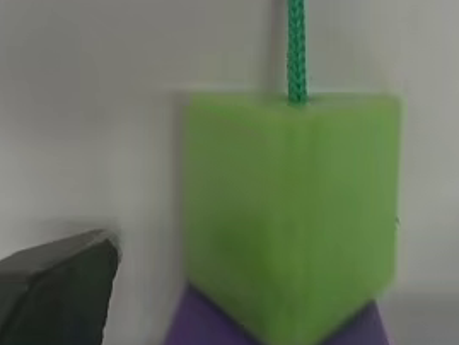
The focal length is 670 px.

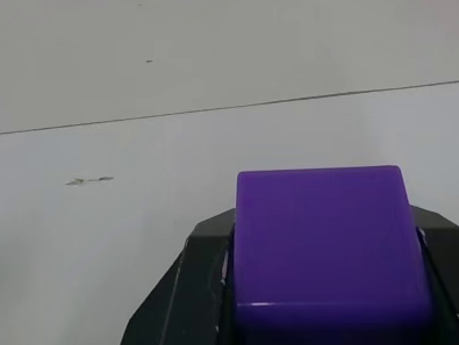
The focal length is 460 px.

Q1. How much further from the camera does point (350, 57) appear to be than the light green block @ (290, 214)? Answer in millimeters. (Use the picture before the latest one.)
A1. 22 millimeters

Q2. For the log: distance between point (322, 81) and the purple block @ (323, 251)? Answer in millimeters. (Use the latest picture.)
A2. 100 millimeters

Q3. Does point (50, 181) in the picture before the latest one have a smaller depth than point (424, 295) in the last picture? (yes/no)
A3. no

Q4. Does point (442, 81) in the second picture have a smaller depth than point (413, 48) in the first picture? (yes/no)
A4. no

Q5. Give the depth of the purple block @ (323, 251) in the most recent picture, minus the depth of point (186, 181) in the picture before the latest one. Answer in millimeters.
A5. -25 millimeters

